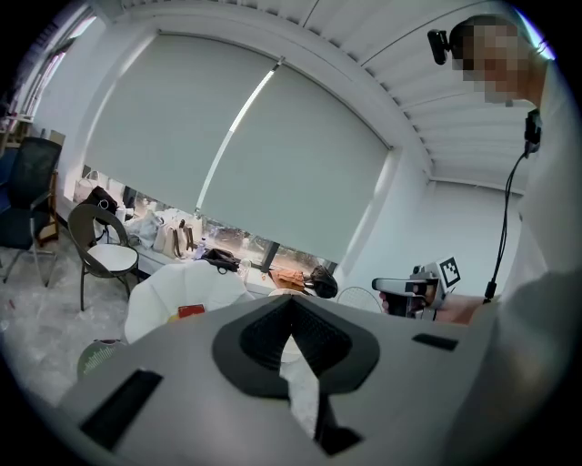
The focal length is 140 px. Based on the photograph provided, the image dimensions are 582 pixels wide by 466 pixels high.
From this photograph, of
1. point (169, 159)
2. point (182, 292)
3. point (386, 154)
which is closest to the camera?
point (182, 292)

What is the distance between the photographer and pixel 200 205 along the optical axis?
41.98 inches

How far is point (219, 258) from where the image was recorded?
1.011 m

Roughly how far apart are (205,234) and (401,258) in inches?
110.82

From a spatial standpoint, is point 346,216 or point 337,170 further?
point 346,216

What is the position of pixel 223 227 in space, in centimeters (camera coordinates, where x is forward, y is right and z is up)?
(163.0, -82.3, 3.3)

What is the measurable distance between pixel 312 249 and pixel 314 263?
0.448 m

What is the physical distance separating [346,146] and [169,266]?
1.961 meters

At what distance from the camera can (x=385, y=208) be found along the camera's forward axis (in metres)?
1.444

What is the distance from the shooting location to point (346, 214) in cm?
154.4

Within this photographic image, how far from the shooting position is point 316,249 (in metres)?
1.538

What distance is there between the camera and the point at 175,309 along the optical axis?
2.212 ft

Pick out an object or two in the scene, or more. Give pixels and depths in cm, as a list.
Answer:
- book (190, 311): 70.3 cm

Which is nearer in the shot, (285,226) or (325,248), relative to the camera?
(285,226)

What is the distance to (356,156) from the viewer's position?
1.386 metres

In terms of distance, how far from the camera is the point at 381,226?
149.3 centimetres

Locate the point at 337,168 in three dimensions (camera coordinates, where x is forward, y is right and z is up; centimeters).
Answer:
(135.7, 53.5, 65.9)

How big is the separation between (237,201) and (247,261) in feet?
1.789
